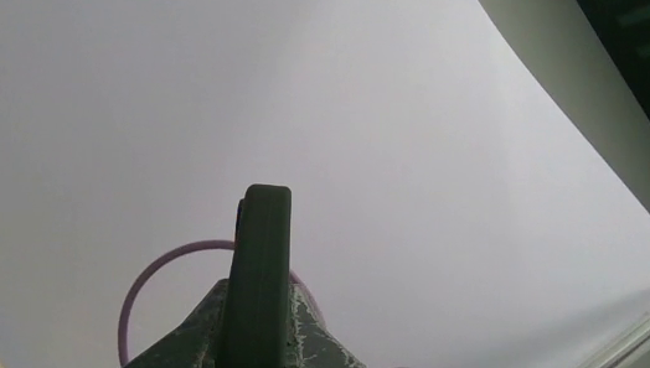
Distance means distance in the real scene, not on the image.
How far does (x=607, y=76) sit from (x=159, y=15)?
2.162 metres

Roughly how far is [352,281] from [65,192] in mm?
443

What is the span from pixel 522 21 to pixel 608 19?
13.31 inches

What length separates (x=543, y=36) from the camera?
2317 millimetres

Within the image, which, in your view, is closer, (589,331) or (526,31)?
(589,331)

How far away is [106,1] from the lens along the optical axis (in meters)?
0.762

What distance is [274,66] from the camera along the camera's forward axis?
80.1cm

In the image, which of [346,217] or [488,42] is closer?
[346,217]

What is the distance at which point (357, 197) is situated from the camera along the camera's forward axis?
0.815 m

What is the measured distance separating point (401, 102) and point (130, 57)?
0.409m

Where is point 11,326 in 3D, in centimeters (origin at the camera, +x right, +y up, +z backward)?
(-45.3, -20.6, -72.9)

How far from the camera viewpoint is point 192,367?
85 mm

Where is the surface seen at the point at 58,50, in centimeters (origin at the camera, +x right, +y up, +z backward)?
(-38.5, 19.3, -75.0)

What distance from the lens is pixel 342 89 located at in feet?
2.689

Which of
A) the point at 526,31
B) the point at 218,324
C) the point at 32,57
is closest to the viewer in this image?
the point at 218,324

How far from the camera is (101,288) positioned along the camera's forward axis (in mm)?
751

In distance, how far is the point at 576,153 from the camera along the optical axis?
0.868 meters

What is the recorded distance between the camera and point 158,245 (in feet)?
2.508

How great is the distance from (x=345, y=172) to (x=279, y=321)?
2.343 feet

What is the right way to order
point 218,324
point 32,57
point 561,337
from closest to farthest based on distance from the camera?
point 218,324 → point 32,57 → point 561,337

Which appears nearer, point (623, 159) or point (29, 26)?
point (29, 26)

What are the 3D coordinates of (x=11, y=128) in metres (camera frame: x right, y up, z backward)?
(-0.451, 0.080, -0.737)

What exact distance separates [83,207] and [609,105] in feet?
7.486
